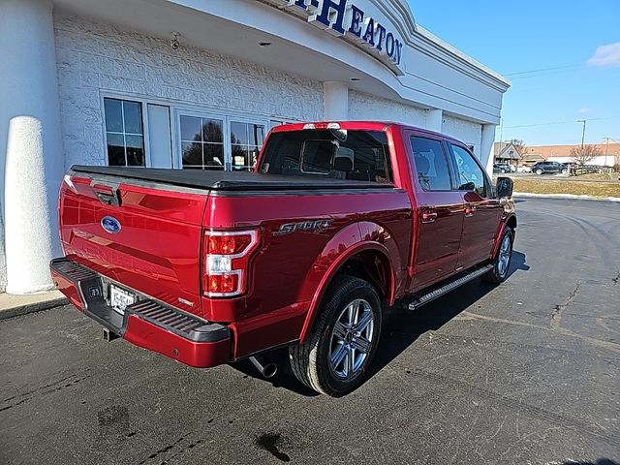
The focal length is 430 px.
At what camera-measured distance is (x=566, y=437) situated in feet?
9.30

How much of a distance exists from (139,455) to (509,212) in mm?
5691

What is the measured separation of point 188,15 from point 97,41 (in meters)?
1.49

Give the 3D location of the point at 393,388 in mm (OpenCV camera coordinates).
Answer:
(659, 1231, 3402)

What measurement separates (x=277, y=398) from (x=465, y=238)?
9.38 ft

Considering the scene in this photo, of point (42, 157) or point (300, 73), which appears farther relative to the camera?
point (300, 73)

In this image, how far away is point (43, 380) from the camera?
345cm

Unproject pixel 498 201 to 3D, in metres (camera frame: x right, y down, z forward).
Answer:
(2.54, -0.41, 5.84)

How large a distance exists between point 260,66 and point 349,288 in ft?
21.6

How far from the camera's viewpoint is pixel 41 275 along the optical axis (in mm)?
5359

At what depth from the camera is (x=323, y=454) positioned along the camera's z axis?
8.63 ft

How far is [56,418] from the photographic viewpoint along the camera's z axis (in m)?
2.94

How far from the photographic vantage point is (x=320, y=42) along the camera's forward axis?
743cm

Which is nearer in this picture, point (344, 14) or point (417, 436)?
point (417, 436)

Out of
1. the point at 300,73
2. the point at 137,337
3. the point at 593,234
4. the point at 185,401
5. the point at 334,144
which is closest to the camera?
the point at 137,337

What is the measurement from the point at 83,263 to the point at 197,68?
507 centimetres

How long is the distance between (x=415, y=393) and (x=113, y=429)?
2154mm

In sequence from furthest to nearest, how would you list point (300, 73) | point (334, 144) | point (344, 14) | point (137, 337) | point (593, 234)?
1. point (593, 234)
2. point (300, 73)
3. point (344, 14)
4. point (334, 144)
5. point (137, 337)

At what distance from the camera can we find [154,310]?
8.69ft

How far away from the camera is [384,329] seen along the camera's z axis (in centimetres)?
459

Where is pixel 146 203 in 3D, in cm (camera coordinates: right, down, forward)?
(-99, -17, 263)

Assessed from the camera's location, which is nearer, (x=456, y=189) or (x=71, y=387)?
(x=71, y=387)

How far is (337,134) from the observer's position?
4.22 metres
